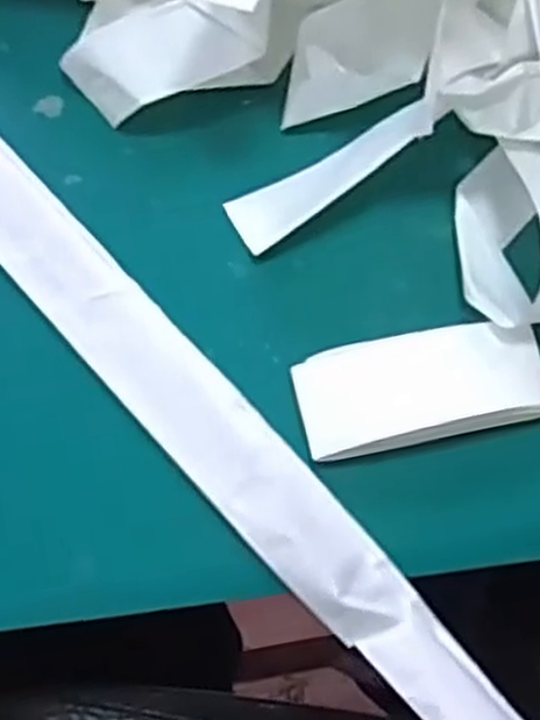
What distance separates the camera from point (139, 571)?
0.436m

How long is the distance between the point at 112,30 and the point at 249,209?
117mm

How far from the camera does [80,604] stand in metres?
0.429

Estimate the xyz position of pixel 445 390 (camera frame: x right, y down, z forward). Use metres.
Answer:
(0.080, 0.015, 0.422)

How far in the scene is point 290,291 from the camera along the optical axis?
454 millimetres

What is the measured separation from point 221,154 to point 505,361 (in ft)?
0.606

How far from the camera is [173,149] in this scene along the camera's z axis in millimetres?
491

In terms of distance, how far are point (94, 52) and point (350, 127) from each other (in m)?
0.138

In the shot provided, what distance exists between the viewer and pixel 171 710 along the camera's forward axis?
0.461 metres

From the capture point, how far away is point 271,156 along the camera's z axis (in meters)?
0.487

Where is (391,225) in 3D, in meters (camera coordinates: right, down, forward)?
(0.061, -0.066, 0.468)

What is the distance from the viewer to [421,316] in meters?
0.447

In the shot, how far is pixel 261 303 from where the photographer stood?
45.0 cm

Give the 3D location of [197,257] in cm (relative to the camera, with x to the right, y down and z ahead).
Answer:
(-3.7, -5.0, 46.0)

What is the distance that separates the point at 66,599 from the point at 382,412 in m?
0.177

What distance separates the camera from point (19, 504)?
42.7cm
